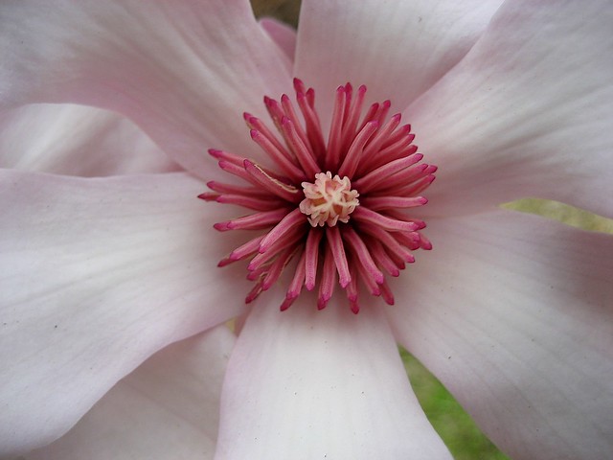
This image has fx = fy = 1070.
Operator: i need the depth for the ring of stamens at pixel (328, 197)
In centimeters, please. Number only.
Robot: 15.4
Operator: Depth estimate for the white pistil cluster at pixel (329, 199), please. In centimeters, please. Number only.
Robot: 15.4
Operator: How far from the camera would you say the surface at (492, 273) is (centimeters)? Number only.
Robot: 15.7
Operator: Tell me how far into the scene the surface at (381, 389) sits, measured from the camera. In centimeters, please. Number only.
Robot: 15.5
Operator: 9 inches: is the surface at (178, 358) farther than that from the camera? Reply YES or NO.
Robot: NO
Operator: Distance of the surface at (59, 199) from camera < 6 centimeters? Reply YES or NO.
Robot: NO
